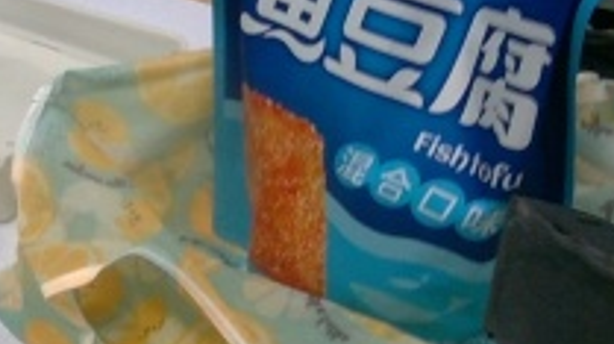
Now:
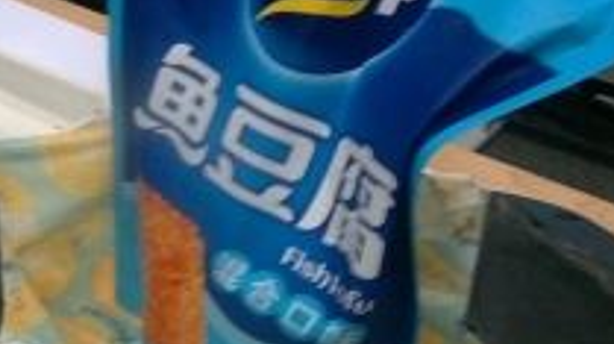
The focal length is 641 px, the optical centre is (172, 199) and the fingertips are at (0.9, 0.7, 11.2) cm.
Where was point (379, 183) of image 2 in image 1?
[531, 42]
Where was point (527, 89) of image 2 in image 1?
out of view
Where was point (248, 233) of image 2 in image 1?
[375, 123]
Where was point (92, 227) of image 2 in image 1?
[186, 159]
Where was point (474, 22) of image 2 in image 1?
out of view
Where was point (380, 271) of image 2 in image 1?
[532, 139]
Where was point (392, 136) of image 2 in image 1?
out of view
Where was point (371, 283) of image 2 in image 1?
[521, 154]
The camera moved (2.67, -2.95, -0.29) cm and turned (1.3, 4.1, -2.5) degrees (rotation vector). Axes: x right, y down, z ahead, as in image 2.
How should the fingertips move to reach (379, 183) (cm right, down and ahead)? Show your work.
Match in image 1: (531, 42)
Lens distortion: small
With the camera's turn undone = (531, 42) rotated by (-1.3, -4.1, 2.5) degrees = (477, 77)
Shift in y = 77 − 183 = -106 px
Pixels from centre = 77 − 199 = -122 px
Depth = (focal length × move down − pixels from centre × move ahead) / shift = (641 × (-2.95) − (-122) × (-0.29)) / (-106) = (-1890.95 − 35.38) / (-106) = -1926.33 / (-106) = 18.2 cm
Right of the camera = (x − centre x) × depth / focal length = (379 − 172) × 18.2 / 641 = 5.9 cm
Down from the camera = (y − centre y) × depth / focal length = (183 − 199) × 18.2 / 641 = -0.5 cm
Offset = (right, down, depth) − fingertips = (5.9, -0.5, 18.2) − (0.9, 0.7, 11.2) = (5.0, -1.2, 7.0) cm
Between the fingers? no
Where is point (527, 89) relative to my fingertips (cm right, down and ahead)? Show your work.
Match in image 1: out of view, so can't triangulate
Depth by eye ≈ 15.8 cm
Right of the camera = (x − centre x) × depth / focal length = (527 − 172) × 15.8 / 641 = 8.8 cm
Down from the camera = (y − centre y) × depth / focal length = (89 − 199) × 15.8 / 641 = -2.7 cm
Offset = (right, down, depth) − fingertips = (8.8, -2.7, 15.8) − (0.9, 0.7, 11.2) = (7.9, -3.4, 4.6) cm
Between the fingers? no
